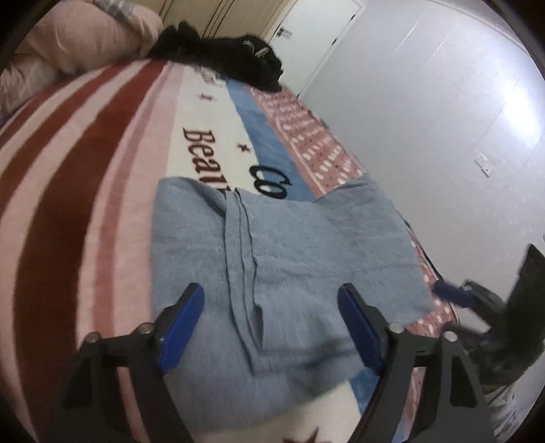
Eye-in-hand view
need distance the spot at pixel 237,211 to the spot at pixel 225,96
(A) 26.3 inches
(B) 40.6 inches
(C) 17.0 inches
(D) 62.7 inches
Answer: (C)
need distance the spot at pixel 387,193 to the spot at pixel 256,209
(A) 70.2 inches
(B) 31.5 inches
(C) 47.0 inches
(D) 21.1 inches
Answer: (A)
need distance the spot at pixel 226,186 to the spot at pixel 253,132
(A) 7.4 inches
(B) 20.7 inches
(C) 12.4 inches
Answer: (A)
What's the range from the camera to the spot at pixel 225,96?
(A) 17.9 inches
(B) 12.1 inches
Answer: (A)
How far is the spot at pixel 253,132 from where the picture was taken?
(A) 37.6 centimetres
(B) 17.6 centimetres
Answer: (A)
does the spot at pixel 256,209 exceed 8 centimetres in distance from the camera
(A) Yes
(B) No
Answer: (A)
